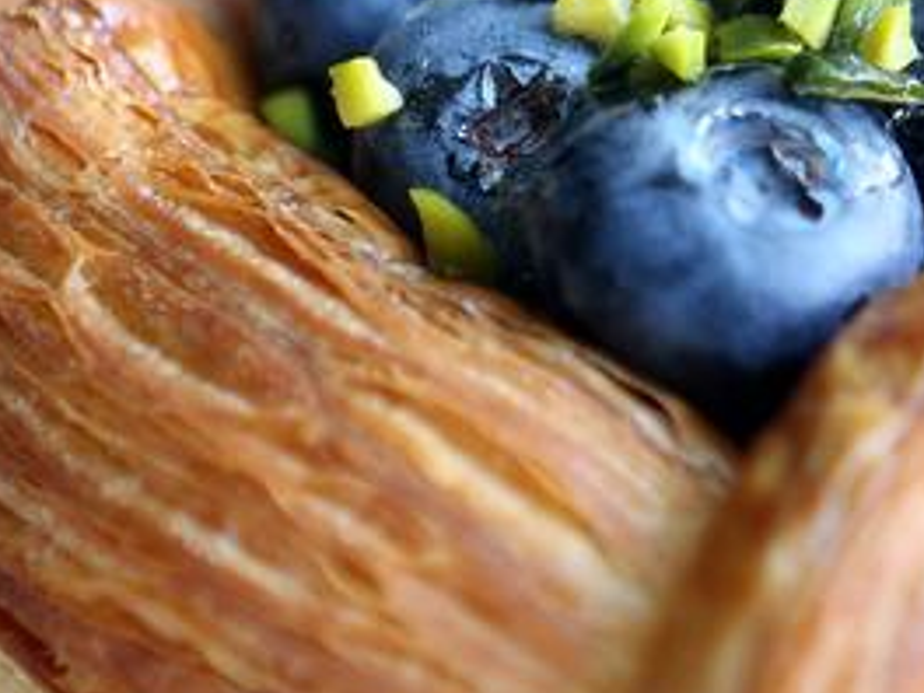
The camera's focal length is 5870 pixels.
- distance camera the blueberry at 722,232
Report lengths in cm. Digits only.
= 23.9
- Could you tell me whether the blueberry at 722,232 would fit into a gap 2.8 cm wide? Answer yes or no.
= Yes
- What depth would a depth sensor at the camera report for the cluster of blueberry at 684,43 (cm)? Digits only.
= 24.4
